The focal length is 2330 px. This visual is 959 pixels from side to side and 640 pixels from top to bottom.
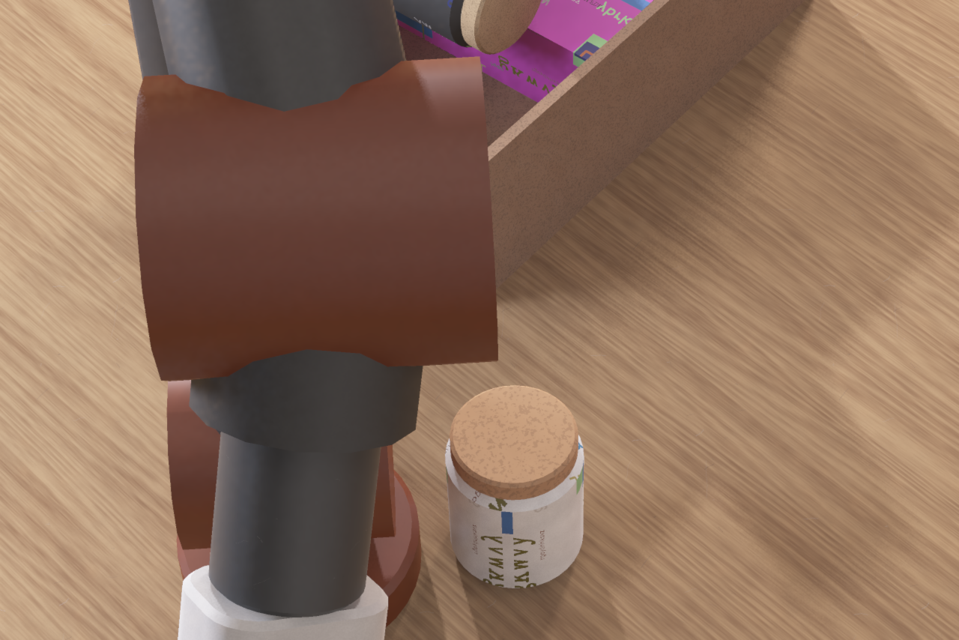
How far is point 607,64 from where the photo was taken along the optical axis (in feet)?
4.79

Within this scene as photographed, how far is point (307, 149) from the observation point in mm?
757

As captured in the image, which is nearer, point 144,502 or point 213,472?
point 213,472

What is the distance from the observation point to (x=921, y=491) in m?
1.38

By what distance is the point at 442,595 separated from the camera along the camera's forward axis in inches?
52.83

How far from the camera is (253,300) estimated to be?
760mm

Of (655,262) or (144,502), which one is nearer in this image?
(144,502)

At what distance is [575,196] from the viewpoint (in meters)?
1.52

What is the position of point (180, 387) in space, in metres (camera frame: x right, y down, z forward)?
(-0.159, 0.036, 1.236)

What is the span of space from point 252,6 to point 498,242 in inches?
27.54

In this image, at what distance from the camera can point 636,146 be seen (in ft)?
5.10

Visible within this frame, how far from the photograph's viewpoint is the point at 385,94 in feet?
2.53

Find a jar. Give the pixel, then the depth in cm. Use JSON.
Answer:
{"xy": [515, 486], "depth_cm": 126.7}

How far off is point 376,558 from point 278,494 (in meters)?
0.52

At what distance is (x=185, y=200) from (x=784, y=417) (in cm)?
72.9

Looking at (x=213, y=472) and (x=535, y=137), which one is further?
(x=535, y=137)

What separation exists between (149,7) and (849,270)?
0.62 meters

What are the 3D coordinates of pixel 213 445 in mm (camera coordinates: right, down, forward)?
(-140, 66, 1221)
